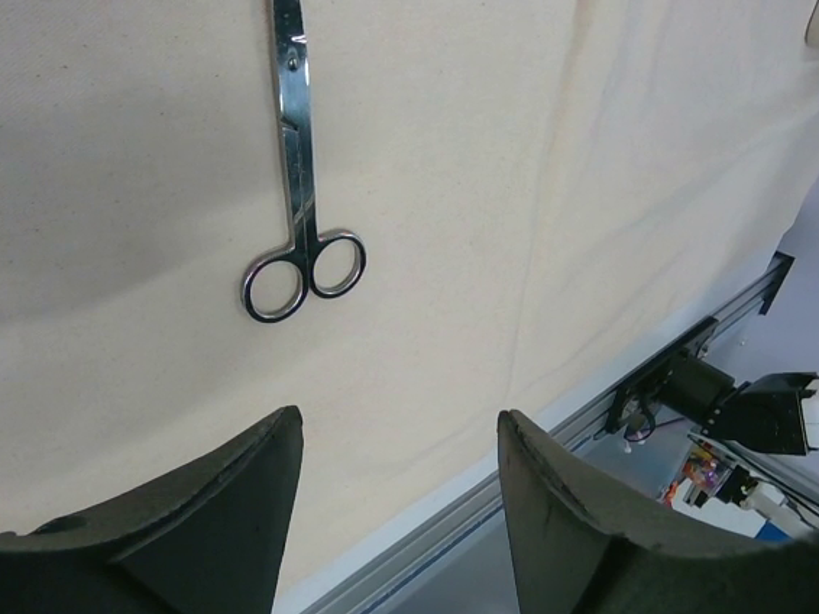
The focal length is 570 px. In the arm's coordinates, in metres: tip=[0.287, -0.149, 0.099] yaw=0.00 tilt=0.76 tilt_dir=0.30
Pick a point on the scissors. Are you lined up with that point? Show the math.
Scissors: pixel (306, 245)
Where the gripper would land if lowered vertically: (248, 290)
Offset right in the image ≈ 0.025 m
Offset up in the image ≈ 0.009 m
Image right, in the arm's axes = (cos(yaw), sin(yaw)) = (cos(0.00), sin(0.00)) = (1.000, 0.000)
Image up, in the arm's axes = (-sin(yaw), cos(yaw)) = (0.000, 1.000)
Move = offset right × image right + offset up × image up = 0.025 × (1.000, 0.000) + 0.009 × (0.000, 1.000) = (0.025, 0.009) m
New position = tip + move = (0.287, -0.149) + (0.025, 0.009) = (0.312, -0.140) m
Distance to move = √(0.025² + 0.009²) = 0.027 m
Lined up (within 0.02 m)? 0.027 ≥ 0.02, so no
